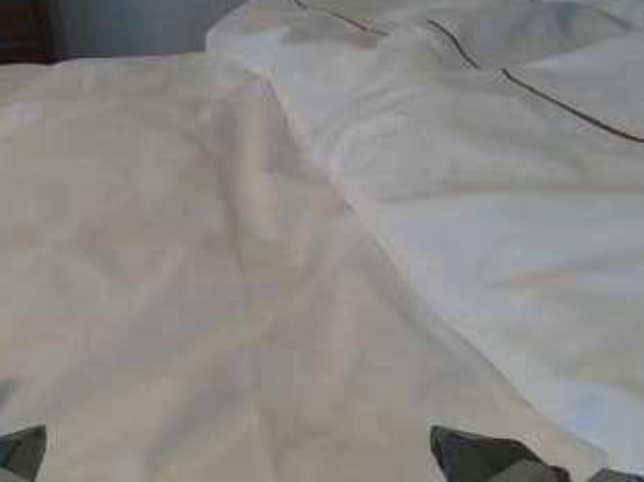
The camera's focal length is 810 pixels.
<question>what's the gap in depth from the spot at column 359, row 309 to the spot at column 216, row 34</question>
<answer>approximately 97.7 cm</answer>
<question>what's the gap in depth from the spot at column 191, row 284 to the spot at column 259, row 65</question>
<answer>approximately 55.7 cm</answer>
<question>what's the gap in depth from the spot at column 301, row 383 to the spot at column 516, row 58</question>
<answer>approximately 35.0 cm</answer>
